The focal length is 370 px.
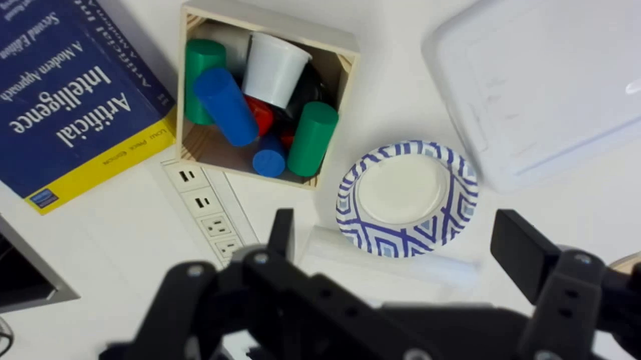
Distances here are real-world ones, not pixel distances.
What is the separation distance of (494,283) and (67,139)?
0.53 m

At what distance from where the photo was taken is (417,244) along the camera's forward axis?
1.410ft

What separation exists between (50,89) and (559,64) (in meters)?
0.44

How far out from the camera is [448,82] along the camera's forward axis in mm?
341

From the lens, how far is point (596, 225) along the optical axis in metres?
0.45

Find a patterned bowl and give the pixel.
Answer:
[400,192]

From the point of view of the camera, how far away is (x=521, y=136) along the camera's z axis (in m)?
0.38

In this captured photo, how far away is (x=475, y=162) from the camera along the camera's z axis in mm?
395

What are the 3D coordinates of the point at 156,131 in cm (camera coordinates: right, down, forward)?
(-14.8, -4.5, 32.8)

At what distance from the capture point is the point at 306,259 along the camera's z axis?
480 mm

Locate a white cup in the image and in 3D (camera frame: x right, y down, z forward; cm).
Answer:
(276,70), at (-3.4, -8.2, 27.0)

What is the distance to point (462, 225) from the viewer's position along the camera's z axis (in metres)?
0.40

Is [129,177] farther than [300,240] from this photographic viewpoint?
No

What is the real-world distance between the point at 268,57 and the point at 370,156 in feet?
0.46

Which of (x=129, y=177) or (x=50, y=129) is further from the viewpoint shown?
(x=129, y=177)

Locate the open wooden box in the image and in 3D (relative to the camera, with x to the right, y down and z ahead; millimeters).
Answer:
(270,22), at (-40, -121, 280)

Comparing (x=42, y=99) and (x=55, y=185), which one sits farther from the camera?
(x=55, y=185)

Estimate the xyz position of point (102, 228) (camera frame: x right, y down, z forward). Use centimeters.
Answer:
(-27.0, 5.8, 45.1)

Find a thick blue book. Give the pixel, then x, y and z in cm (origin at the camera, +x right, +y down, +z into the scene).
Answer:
(70, 95), at (-21.2, -7.3, 30.9)

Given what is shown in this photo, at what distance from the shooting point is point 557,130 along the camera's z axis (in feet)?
1.22

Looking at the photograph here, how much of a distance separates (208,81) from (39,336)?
0.58m
